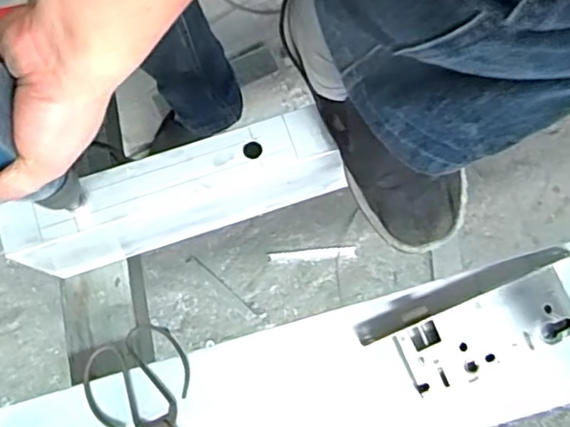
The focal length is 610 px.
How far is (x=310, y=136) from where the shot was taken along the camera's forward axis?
0.568 meters

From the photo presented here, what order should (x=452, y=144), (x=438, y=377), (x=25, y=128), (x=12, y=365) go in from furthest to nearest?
1. (x=12, y=365)
2. (x=438, y=377)
3. (x=452, y=144)
4. (x=25, y=128)

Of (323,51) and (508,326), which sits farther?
(508,326)

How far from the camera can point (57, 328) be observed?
43.02 inches

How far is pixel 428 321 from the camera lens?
1.995 ft

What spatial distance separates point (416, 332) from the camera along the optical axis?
608 mm

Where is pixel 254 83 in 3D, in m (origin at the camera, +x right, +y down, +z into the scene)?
(-0.062, -0.260, 1.219)

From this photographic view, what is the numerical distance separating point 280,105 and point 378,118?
788 mm

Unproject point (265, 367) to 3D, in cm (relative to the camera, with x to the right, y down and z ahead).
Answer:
(-2.0, 16.1, 64.1)

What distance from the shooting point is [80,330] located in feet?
2.196

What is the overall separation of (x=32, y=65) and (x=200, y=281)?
2.616 feet

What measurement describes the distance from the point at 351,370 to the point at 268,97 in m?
0.696

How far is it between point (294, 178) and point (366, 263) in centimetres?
55.8

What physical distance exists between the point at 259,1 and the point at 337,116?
81.2cm

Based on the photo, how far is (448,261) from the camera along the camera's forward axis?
1111mm

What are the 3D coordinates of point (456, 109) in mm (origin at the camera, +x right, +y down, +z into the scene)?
(102, -62, 366)

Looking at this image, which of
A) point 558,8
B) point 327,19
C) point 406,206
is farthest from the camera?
point 406,206

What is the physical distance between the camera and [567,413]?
109.1 centimetres

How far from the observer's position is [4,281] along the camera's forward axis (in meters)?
1.110

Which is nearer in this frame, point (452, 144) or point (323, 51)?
point (452, 144)

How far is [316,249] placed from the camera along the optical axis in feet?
3.676

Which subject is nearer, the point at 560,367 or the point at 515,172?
the point at 560,367

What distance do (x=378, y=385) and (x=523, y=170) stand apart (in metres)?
0.705
